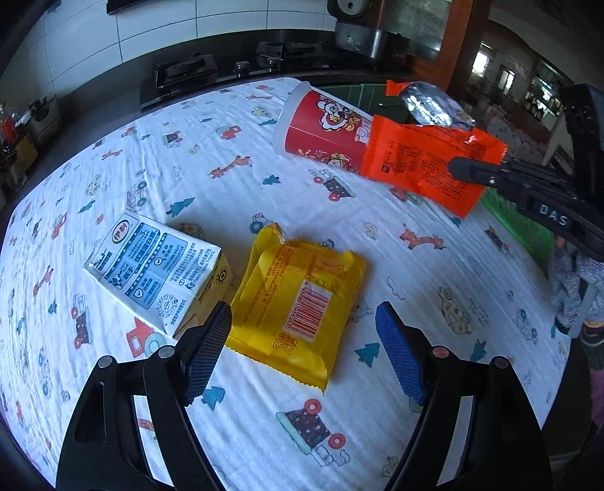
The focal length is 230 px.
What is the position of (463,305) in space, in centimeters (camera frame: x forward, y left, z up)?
(17.1, -14.6, -5.6)

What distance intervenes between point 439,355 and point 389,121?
173 millimetres

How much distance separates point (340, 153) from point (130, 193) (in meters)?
0.25

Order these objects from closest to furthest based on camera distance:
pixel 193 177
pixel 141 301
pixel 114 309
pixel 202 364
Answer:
pixel 202 364
pixel 141 301
pixel 114 309
pixel 193 177

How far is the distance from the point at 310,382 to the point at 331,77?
0.78 m

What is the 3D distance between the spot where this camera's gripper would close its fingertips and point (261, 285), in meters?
0.03

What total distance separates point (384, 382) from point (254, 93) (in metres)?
0.51

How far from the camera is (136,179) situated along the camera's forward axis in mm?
231

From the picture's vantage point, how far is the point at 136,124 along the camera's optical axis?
32.5 cm

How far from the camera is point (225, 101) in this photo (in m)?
0.37

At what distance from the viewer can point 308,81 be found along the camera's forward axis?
57.9 cm

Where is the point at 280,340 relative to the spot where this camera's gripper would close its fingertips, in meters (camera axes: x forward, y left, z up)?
(-0.011, 0.013, -0.018)

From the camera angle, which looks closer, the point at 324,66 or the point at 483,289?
the point at 483,289

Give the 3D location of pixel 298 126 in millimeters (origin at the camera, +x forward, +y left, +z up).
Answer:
(205, 5, 113)

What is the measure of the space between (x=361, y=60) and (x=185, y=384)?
108.4 centimetres

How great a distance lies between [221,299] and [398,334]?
0.400 ft

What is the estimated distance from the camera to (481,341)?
15.0 cm

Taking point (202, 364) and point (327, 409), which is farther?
point (327, 409)

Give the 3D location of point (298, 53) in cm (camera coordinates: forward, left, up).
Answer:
(67.8, 2.0, 73.6)

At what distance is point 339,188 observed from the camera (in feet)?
0.78

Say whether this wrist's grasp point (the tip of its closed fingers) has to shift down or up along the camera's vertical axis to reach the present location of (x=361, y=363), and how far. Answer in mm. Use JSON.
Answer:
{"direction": "down", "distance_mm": 47}

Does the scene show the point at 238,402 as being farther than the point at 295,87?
No

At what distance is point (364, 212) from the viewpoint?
8.76 inches

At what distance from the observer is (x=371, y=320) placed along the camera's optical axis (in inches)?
6.35

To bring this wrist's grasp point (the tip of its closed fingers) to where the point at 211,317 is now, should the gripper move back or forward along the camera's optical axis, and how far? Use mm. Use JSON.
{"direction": "back", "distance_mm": 35}

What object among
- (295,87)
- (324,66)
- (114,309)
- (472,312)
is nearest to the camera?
(114,309)

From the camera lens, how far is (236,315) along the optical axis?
0.396 ft
